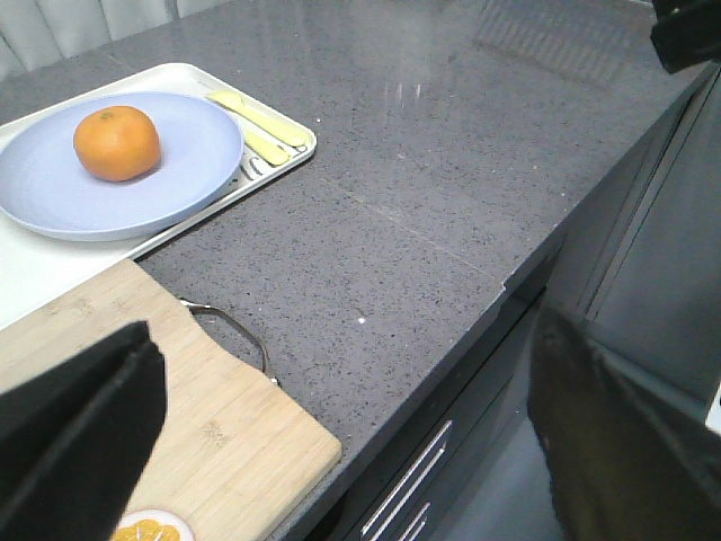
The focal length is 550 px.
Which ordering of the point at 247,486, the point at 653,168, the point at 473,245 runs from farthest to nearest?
the point at 653,168, the point at 473,245, the point at 247,486

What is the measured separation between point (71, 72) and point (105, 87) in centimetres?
8.9

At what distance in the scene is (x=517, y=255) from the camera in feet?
1.581

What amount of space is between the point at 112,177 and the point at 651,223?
3.303 ft

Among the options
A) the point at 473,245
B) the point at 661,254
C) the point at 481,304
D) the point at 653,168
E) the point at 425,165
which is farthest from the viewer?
the point at 661,254

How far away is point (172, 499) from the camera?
0.315 m

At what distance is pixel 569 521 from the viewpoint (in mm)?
89

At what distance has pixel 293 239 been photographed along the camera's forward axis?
49.0cm

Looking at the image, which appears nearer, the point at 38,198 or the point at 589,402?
the point at 589,402

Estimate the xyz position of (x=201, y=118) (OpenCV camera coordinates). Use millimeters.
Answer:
(-171, -135, 590)

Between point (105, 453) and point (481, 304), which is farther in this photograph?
point (481, 304)

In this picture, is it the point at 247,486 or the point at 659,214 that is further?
the point at 659,214

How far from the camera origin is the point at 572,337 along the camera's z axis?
0.311 ft

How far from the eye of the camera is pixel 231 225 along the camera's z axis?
50.2cm

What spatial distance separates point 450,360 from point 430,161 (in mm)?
234

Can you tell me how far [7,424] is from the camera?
0.066 meters

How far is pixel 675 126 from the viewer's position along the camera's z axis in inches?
37.79

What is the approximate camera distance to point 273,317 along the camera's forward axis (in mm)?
428

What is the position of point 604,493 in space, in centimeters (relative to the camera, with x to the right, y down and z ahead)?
(3.5, 3.6, 8.1)

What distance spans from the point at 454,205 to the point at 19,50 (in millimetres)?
566

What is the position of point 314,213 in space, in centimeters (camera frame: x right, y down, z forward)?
(-4.4, -3.0, 51.6)

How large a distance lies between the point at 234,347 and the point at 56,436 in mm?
343

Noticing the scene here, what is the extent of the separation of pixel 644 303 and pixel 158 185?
1.123 meters
